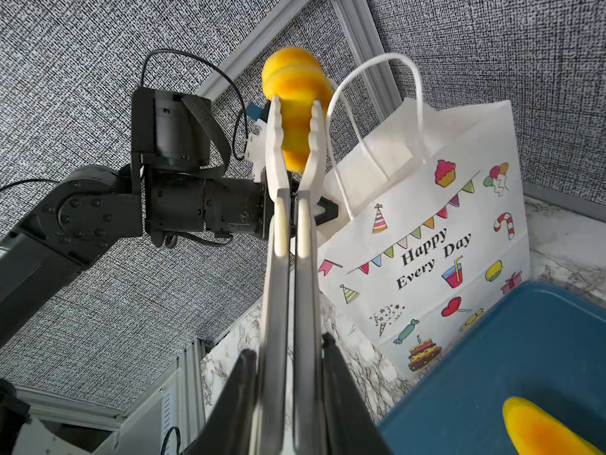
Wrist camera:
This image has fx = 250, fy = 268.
Question: Could you check which is nearer to the camera, the spot at (551, 390) or the spot at (124, 63)?
Answer: The spot at (551, 390)

Question: From this vantage point, how far off is the spot at (262, 217)?
Answer: 25.1 centimetres

Question: Give me the range from the camera to the spot at (213, 181).
Answer: 23.9 centimetres

Question: In this photo, does the spot at (391, 390) lie less than 20 centimetres from the point the shot was taken from? Yes or no?
Answer: No

Question: Which has more distance from the camera: the spot at (495, 389) or the spot at (196, 361)?
Answer: The spot at (196, 361)

